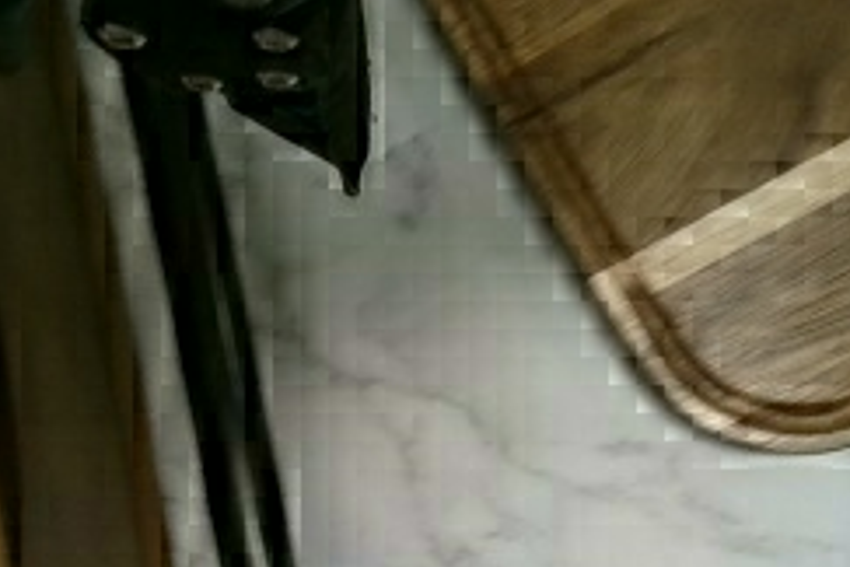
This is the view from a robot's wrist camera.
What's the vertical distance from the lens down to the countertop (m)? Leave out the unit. 0.369
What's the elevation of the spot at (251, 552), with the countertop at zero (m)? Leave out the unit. 0.082
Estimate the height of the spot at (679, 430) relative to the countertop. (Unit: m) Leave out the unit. 0.000
